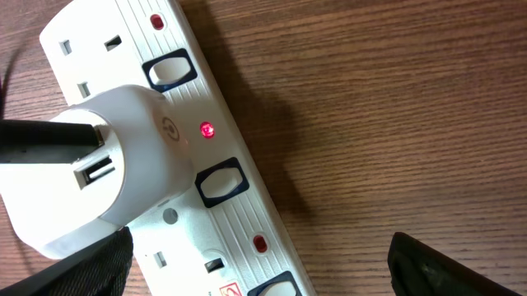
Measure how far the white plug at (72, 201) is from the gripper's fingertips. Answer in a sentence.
That's about 0.063 m.

